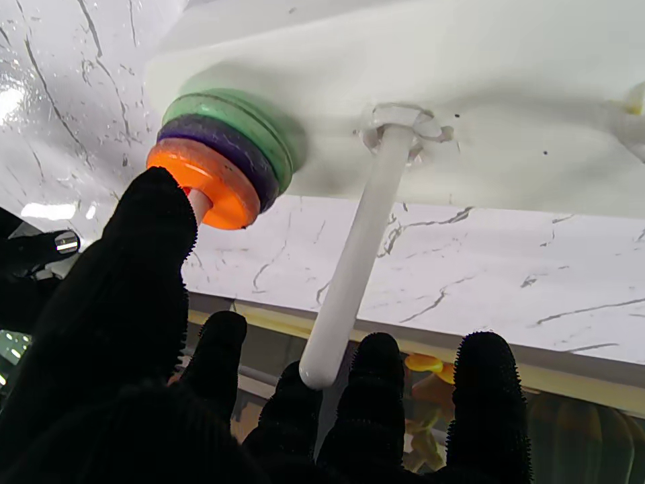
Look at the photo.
**Question:** Which of the spot at (94, 162) and the spot at (227, 127) is at the front, depth-wise? Reply in plain English.
**Answer:** Comparing how far the spot at (94, 162) and the spot at (227, 127) are from the camera, the nearer is the spot at (227, 127).

**Question:** Which of the spot at (455, 173) and the spot at (630, 83) is at the front, depth-wise? Reply in plain English.
**Answer:** Comparing how far the spot at (455, 173) and the spot at (630, 83) are from the camera, the nearer is the spot at (630, 83).

**Question:** How far is the spot at (94, 162) located from the spot at (455, 167), in m? Reply in plain English.
**Answer:** A straight line from the spot at (94, 162) to the spot at (455, 167) would be 0.311m long.

**Question:** i need the depth for the spot at (576, 197)
I need it in m. Reply in plain English.
**Answer:** The image puts the spot at (576, 197) at a depth of 0.134m.

**Question:** Give me the range from the camera to the spot at (639, 183). I need it in m. Reply in plain English.
**Answer:** The estimated depth of the spot at (639, 183) from the camera is 0.122m.

**Question:** Report the point-to-point distance between the spot at (639, 183) and the spot at (227, 127). I need it in m. Reply in plain English.
**Answer:** The direct distance between the spot at (639, 183) and the spot at (227, 127) works out to 0.130m.

**Question:** What distance is the spot at (455, 167) from the camera at, in m? Reply in plain English.
**Answer:** The estimated depth of the spot at (455, 167) from the camera is 0.137m.

